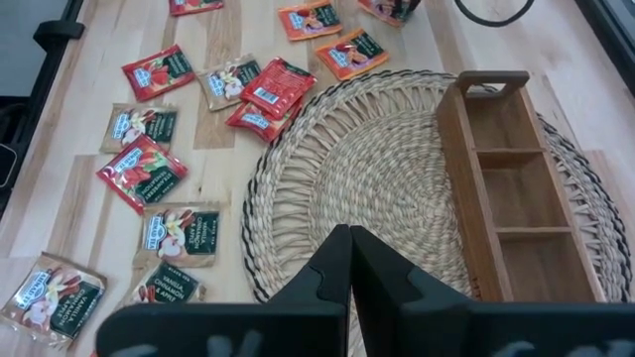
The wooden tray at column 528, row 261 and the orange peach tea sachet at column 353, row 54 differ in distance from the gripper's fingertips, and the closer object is the wooden tray.
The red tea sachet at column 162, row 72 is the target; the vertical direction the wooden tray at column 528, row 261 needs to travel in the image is up.
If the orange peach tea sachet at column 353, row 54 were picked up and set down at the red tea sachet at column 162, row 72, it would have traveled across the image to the left.
